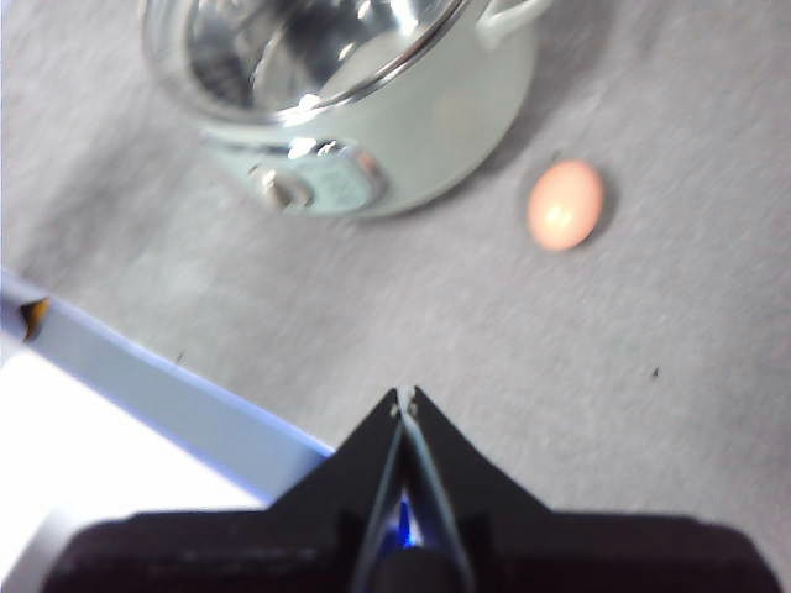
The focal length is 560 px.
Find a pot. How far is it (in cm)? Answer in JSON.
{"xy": [409, 111], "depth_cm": 31.4}
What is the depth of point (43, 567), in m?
0.411
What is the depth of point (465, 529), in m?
0.070
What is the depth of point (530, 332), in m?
0.361
